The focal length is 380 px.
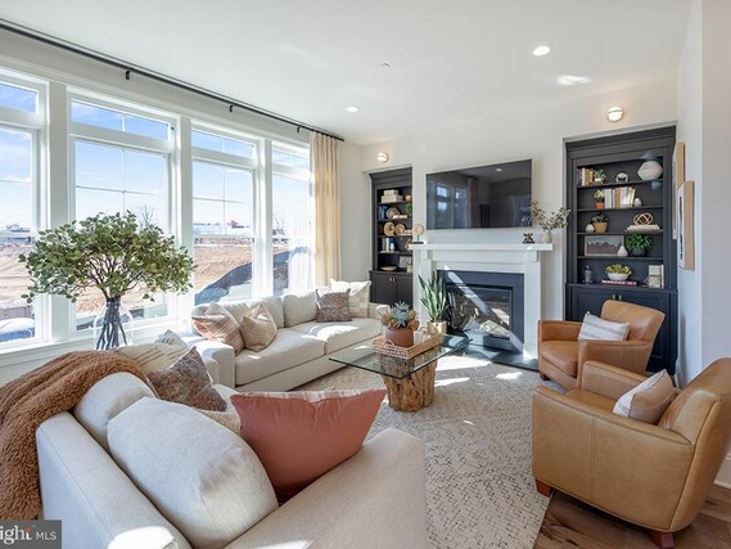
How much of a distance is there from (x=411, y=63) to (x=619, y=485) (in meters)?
3.22

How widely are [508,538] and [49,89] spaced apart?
168 inches

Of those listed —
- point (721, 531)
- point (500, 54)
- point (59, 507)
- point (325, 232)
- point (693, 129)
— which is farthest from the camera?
point (325, 232)

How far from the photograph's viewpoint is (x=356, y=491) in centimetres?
105

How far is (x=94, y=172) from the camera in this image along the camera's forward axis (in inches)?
133

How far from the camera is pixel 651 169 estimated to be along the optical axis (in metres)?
3.61

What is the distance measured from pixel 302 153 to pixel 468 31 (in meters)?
2.88

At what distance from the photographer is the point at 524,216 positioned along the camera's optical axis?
13.8ft

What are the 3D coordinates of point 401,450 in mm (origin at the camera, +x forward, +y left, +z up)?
(1255, -124, -591)

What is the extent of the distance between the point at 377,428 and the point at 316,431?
1.72 meters

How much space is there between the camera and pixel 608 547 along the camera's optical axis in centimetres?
158

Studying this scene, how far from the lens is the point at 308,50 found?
9.83 ft

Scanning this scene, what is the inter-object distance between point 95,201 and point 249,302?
155cm

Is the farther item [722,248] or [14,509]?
[722,248]

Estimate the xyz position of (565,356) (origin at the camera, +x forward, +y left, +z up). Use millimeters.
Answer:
(2985, -1644, -673)

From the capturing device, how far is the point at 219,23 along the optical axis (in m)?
2.67

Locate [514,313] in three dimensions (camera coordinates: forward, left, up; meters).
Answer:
(4.27, -1.74, -0.45)

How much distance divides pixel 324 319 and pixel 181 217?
5.87 ft

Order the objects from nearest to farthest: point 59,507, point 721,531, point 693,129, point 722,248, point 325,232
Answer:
point 59,507
point 721,531
point 722,248
point 693,129
point 325,232

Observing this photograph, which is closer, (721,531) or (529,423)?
(721,531)

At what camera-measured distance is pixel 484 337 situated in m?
4.53

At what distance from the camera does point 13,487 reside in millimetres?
1301

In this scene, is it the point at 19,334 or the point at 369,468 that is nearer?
the point at 369,468
